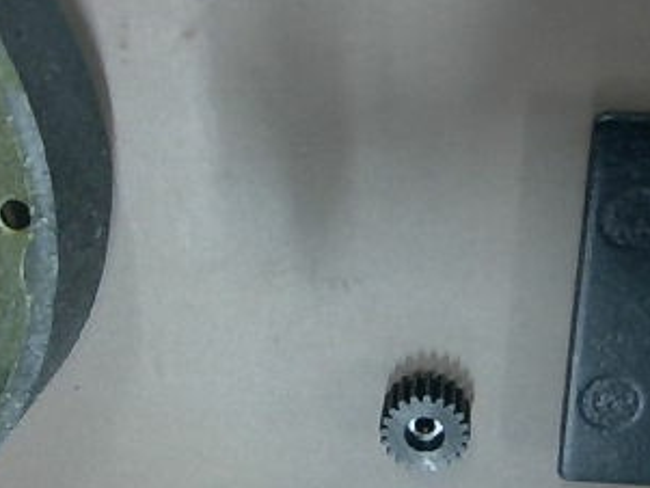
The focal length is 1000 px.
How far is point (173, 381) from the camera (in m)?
0.249
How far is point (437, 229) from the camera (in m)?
0.229
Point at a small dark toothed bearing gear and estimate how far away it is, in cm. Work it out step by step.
Pixel: (424, 428)
Opposite edges: (425, 370), (425, 469)
Apparent span = 469 - 370 = 99 px
Physical span ≈ 2.3 cm
Depth = focal length · physical span / apparent span = 1000 · 2.3 / 99 = 23.2 cm
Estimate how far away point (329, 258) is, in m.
0.234
